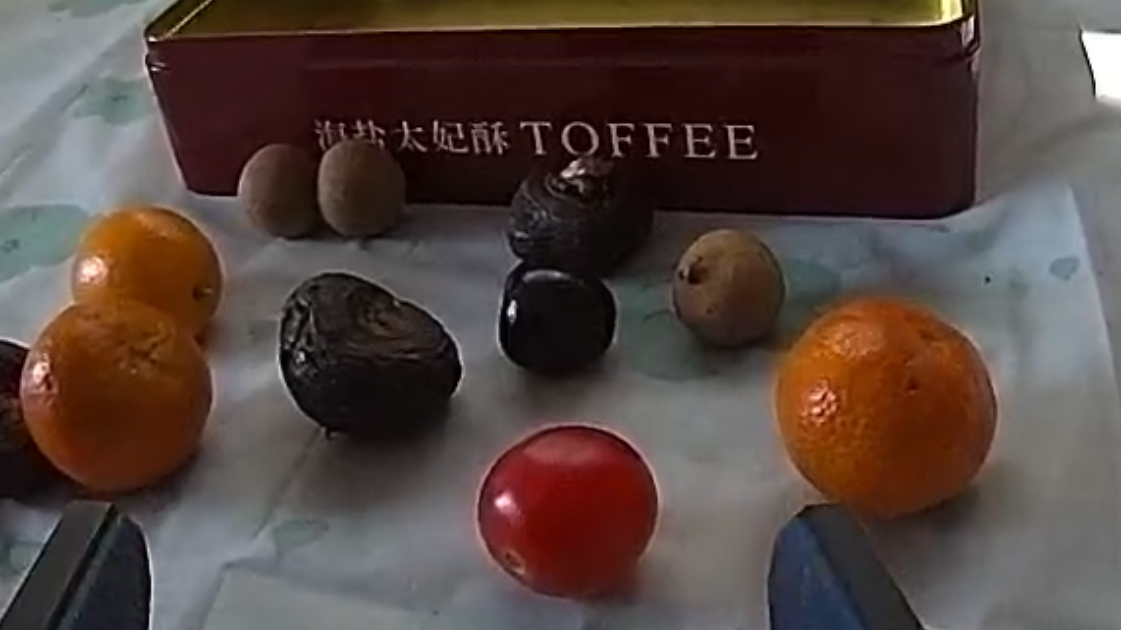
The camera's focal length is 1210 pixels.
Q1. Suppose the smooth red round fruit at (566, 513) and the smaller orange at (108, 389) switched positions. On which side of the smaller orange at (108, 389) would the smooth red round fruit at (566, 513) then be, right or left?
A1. left

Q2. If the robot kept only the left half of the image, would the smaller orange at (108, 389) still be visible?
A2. yes

